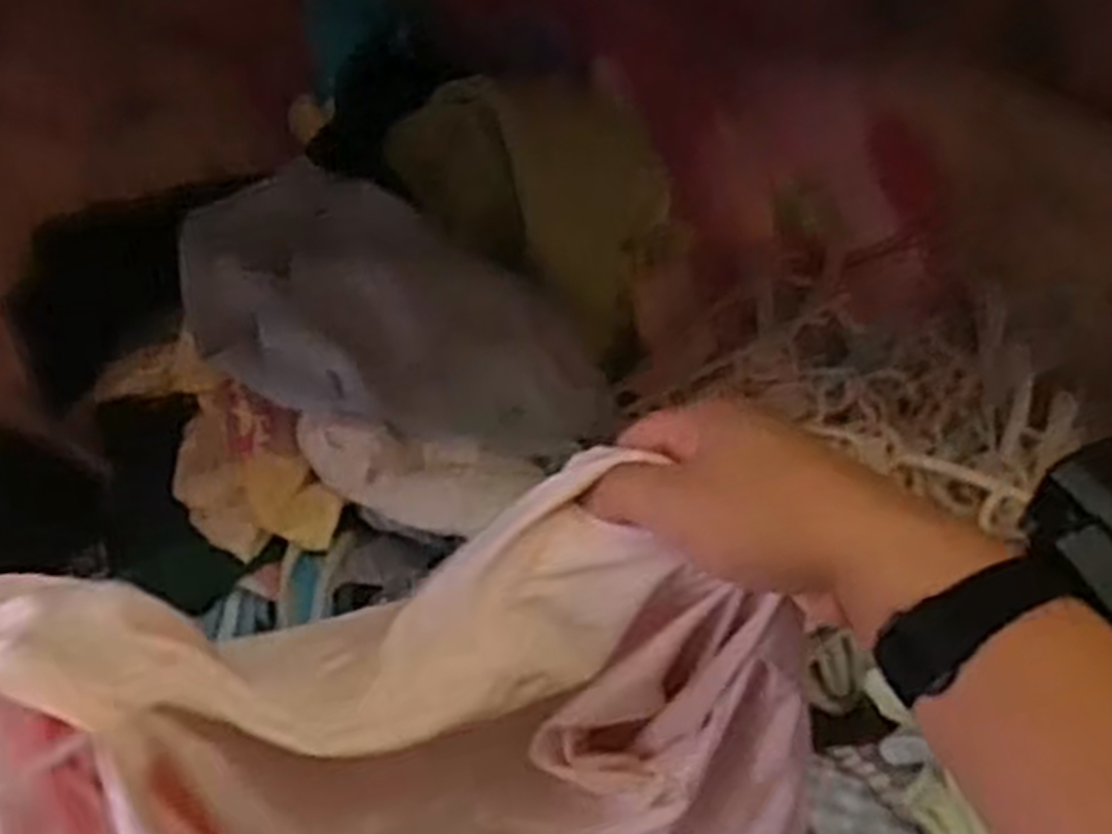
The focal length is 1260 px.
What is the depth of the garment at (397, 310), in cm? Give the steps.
Edges: (177, 250), (616, 409)
Physical size ≈ 36.8 cm
Apparent size = √((616 − 177)² + (409 − 250)²) = 467 px
Distance = focal length × physical size ÷ apparent size = 1260 × 36.8 ÷ 467 = 99.3 cm
